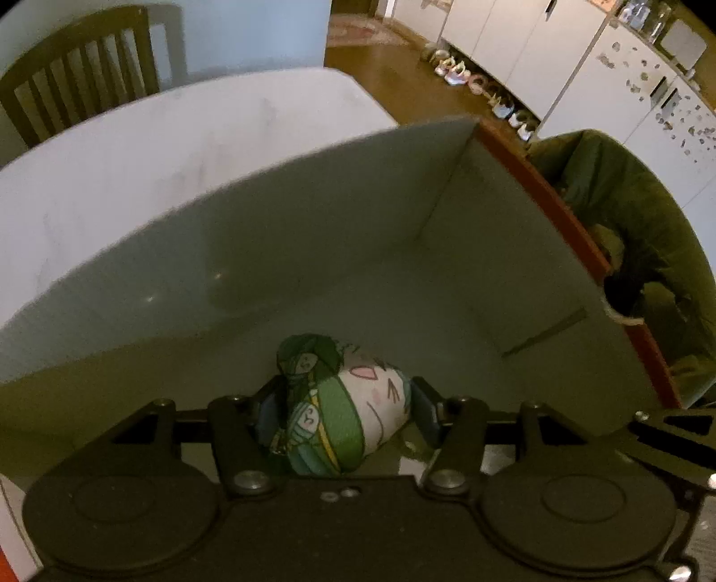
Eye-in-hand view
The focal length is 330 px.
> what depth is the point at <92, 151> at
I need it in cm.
Close to 22.5 centimetres.
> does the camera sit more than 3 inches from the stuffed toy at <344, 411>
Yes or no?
yes
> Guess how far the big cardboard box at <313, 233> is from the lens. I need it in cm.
Estimated at 14.3 centimetres.
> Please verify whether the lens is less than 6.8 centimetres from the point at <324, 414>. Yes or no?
no
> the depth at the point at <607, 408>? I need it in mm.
It's about 148 millimetres away.
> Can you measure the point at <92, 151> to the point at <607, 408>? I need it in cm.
Around 46.5 centimetres, point to point.
